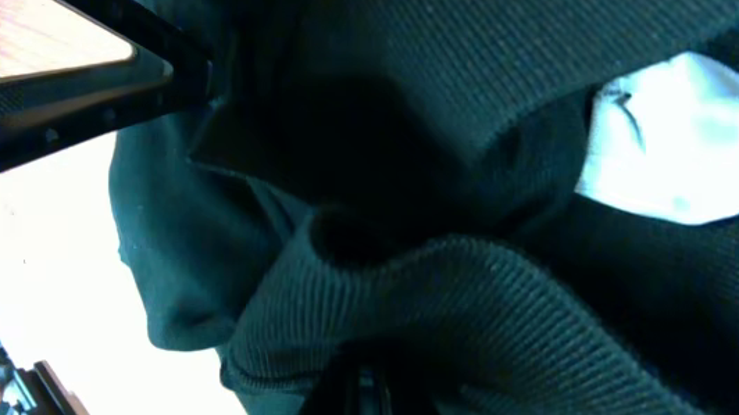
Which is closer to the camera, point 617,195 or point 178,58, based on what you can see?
point 617,195

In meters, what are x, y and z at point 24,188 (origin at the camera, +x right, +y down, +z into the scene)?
(-0.281, -0.016, 0.367)

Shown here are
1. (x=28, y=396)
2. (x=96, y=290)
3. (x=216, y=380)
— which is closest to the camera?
(x=216, y=380)

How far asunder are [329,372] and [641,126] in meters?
0.074

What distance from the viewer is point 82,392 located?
1.149ft

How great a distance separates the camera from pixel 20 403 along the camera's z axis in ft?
1.249

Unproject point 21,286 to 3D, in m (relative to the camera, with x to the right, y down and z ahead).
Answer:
(-0.313, 0.071, 0.406)

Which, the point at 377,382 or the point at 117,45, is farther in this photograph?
the point at 117,45

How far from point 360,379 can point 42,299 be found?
0.406m

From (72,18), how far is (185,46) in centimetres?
21.6

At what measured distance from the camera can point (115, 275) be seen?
28.5 cm

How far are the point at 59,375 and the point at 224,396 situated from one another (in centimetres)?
24.4

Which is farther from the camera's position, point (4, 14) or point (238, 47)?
point (4, 14)

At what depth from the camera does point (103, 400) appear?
0.327 meters

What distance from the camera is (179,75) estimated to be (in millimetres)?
125

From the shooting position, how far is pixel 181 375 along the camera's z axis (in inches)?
9.95

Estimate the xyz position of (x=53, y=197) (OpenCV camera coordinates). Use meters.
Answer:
(-0.233, -0.007, 0.332)

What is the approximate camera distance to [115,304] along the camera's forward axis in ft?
0.955

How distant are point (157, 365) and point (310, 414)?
24.5cm

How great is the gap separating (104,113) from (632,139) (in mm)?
122

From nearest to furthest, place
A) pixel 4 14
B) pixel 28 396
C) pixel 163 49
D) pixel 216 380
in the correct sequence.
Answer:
1. pixel 163 49
2. pixel 216 380
3. pixel 4 14
4. pixel 28 396

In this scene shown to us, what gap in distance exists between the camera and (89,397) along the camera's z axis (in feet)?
1.121

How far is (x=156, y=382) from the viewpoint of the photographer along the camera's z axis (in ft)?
0.894
